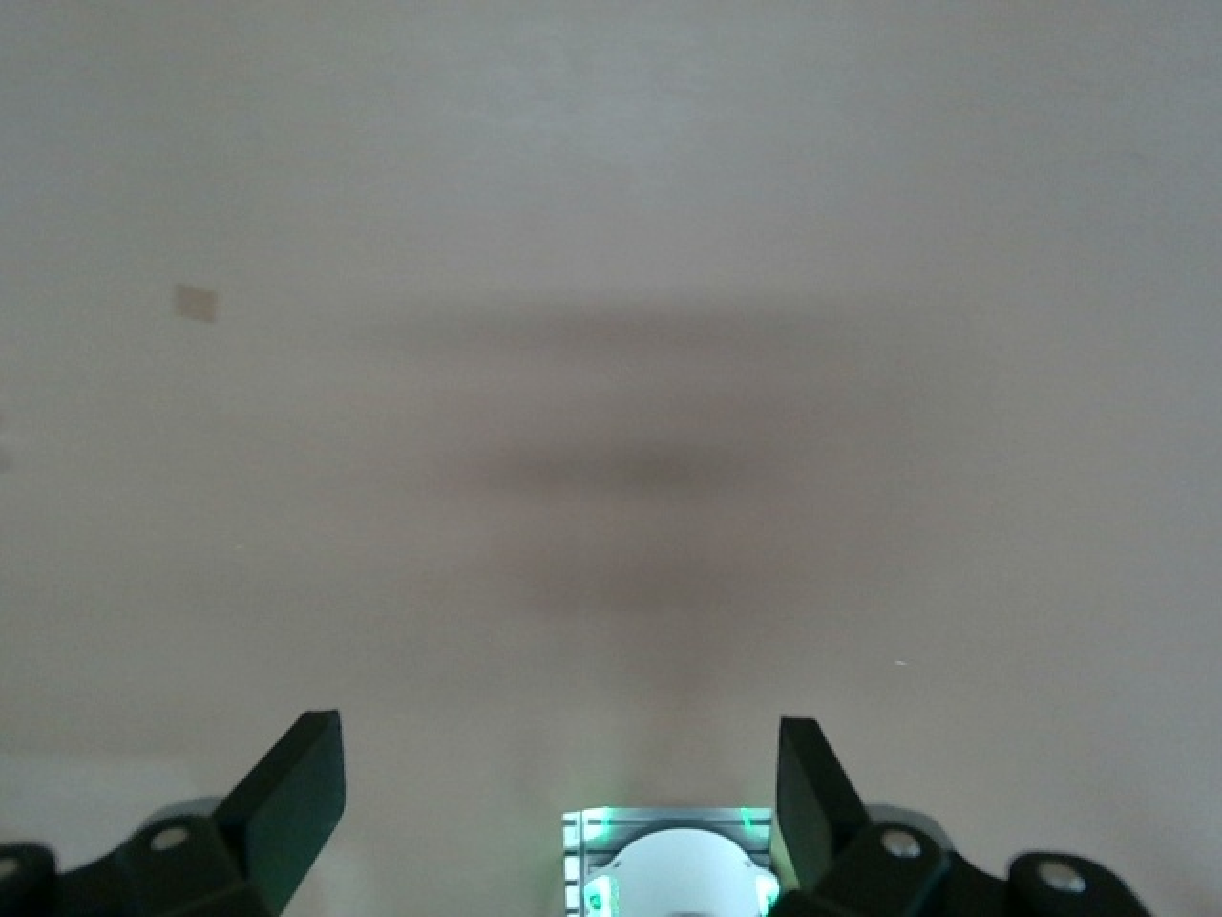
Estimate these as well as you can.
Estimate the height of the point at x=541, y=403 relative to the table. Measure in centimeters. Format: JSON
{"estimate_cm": 0.0}
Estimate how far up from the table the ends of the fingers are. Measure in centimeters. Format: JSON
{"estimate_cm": 39.9}
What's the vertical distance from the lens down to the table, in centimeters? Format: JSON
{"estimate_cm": 53.2}
